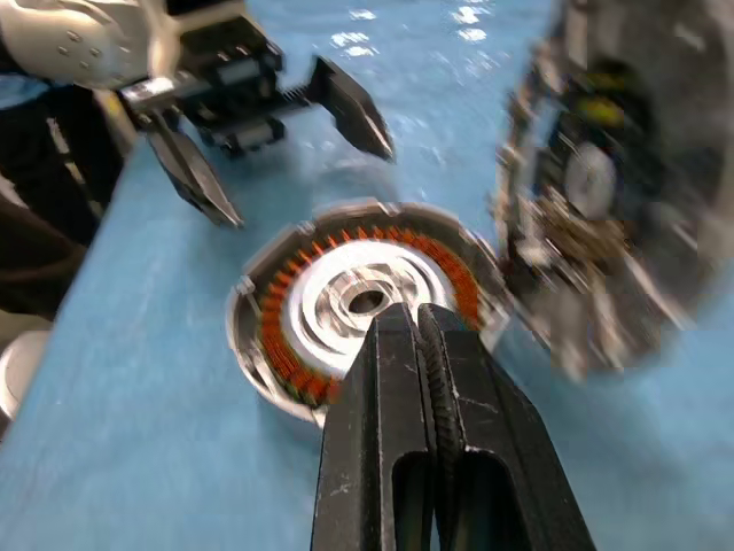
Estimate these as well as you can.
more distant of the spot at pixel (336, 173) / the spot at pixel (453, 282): the spot at pixel (336, 173)
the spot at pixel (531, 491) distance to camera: 0.056 meters
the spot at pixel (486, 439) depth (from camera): 0.060 meters
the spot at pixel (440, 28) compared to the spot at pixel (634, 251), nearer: the spot at pixel (634, 251)
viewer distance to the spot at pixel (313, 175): 0.272 meters
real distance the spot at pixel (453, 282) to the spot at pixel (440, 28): 0.341 meters
